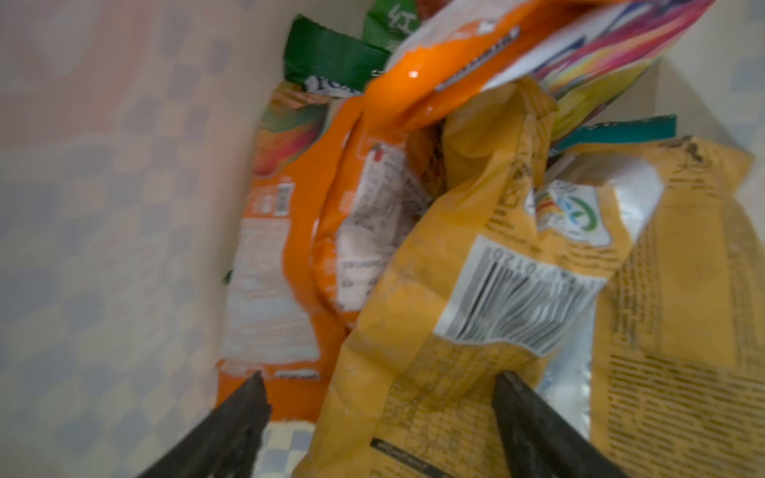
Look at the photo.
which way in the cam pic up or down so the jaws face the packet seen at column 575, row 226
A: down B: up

B: up

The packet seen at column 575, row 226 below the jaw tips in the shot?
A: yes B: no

B: no

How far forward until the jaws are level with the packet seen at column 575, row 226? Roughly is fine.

1 centimetre

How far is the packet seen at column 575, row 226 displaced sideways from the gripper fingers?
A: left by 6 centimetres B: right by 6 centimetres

B: right by 6 centimetres

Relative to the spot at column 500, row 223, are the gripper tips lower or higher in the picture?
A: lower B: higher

A: lower

